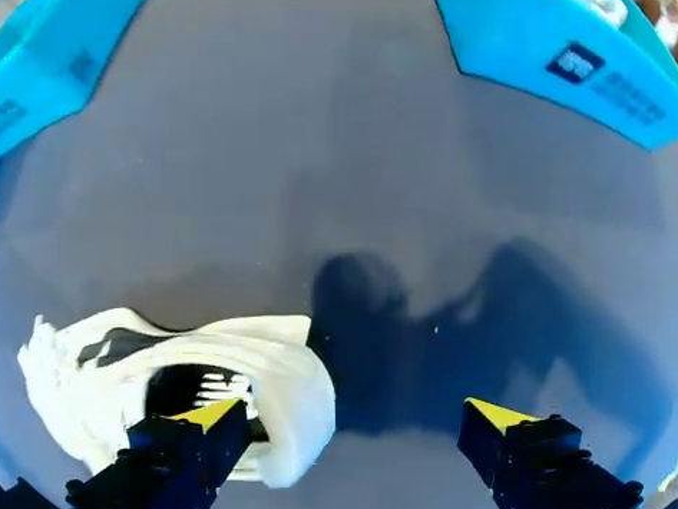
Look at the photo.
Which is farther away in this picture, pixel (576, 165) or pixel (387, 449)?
Pixel (576, 165)
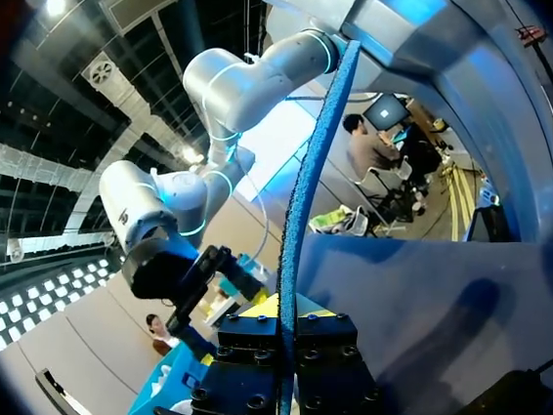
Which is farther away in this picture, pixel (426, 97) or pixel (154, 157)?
Pixel (154, 157)
